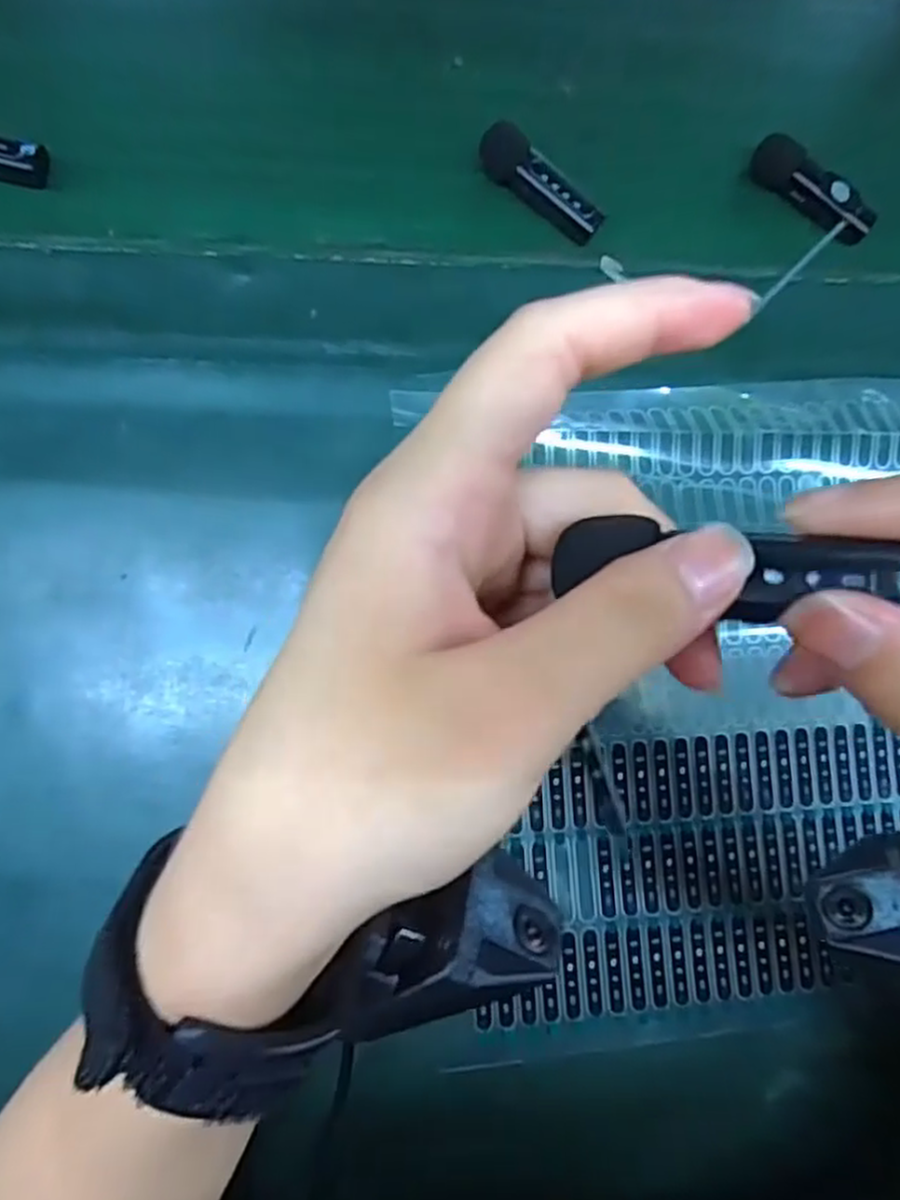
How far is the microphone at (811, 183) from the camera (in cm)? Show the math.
Edges: (755, 149), (872, 228)
True size across the line of sight ≈ 6.5 cm
Apparent size = √((872 − 755)² + (228 − 149)²) = 141 px
Focal length ≈ 740 px
Depth = focal length × true size / apparent size = 740 × 6.5 / 141 = 34.1 cm
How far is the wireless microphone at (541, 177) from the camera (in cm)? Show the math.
Edges: (483, 133), (590, 240)
True size across the line of sight ≈ 6.7 cm
Apparent size = √((590 − 483)² + (240 − 133)²) = 151 px
Depth = focal length × true size / apparent size = 740 × 6.7 / 151 = 32.8 cm
